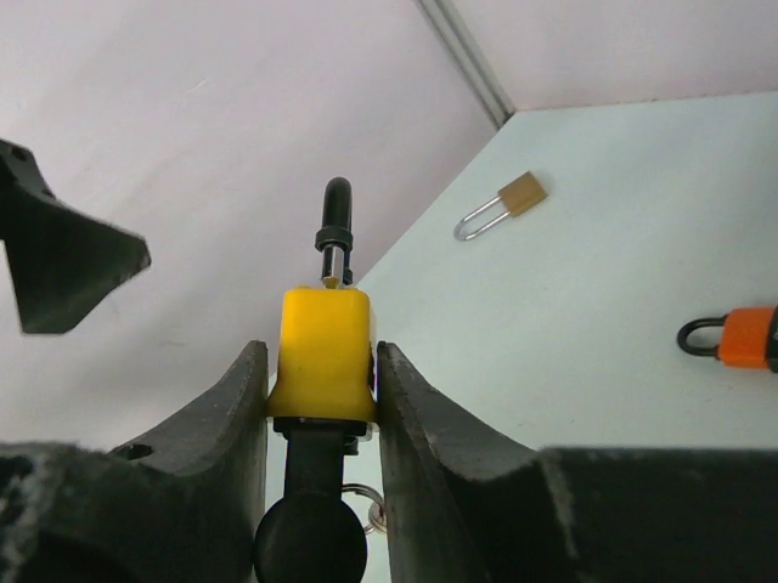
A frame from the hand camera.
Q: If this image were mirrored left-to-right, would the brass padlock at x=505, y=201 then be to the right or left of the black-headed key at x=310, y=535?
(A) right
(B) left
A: B
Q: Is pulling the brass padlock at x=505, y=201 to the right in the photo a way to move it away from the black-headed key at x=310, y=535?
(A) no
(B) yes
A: B
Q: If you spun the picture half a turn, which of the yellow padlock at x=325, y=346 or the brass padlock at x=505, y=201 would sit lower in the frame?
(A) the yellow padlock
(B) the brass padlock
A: B
